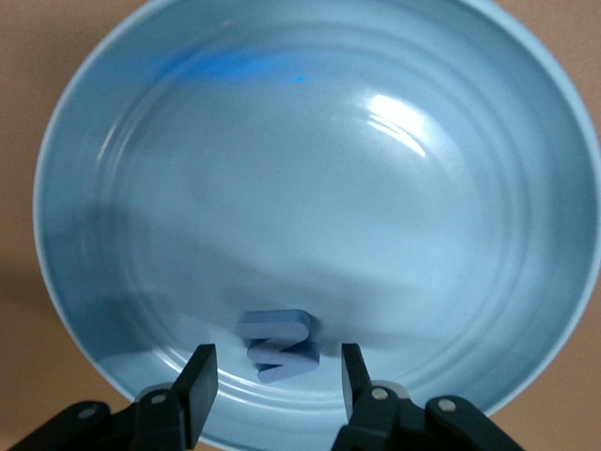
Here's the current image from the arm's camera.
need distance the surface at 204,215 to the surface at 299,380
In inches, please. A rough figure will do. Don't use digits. Four inches
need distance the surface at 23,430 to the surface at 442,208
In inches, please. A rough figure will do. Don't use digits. Ten inches
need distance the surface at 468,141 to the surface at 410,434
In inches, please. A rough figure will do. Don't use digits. Four inches
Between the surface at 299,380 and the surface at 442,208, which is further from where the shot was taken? The surface at 299,380
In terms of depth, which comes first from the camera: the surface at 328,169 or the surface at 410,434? The surface at 410,434
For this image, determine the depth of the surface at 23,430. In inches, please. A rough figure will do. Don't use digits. Eight inches
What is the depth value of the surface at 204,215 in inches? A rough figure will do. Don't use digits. Six inches
